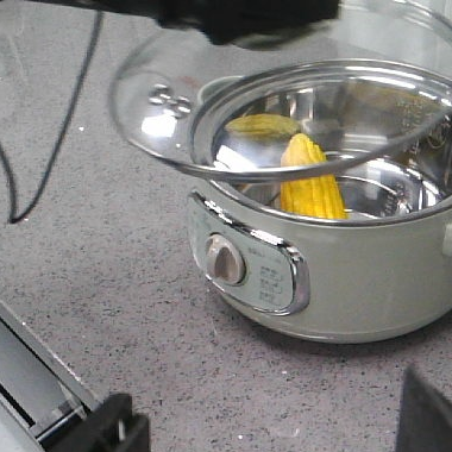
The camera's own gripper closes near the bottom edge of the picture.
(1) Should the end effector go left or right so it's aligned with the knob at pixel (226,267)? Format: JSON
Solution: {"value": "left"}
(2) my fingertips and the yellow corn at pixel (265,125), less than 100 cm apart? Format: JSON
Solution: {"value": true}
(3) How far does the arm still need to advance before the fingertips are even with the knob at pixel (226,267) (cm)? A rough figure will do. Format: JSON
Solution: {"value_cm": 29}
